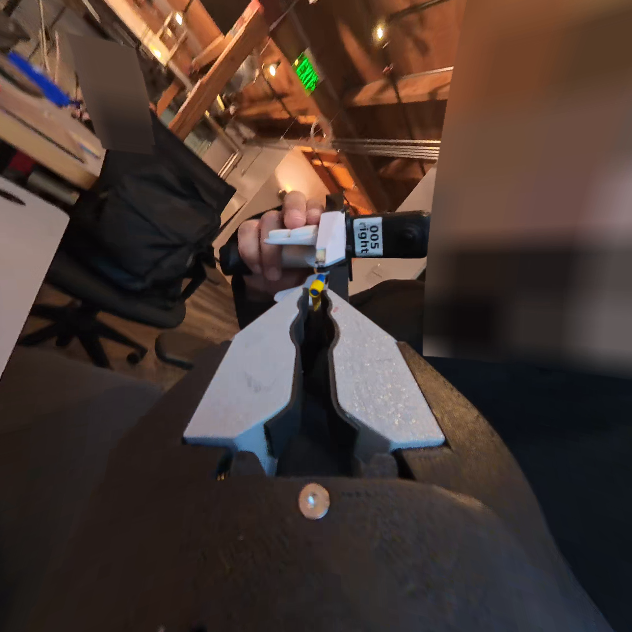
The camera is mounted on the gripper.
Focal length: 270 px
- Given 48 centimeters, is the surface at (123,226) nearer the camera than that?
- No
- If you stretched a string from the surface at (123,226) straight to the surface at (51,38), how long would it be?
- Around 589.4 centimeters.
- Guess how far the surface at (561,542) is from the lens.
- I'd say 16.4 centimeters.
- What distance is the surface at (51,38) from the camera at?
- Approximately 388.7 centimeters.
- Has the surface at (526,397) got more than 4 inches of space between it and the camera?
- Yes
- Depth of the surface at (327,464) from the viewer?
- I'd estimate 22.8 centimeters.
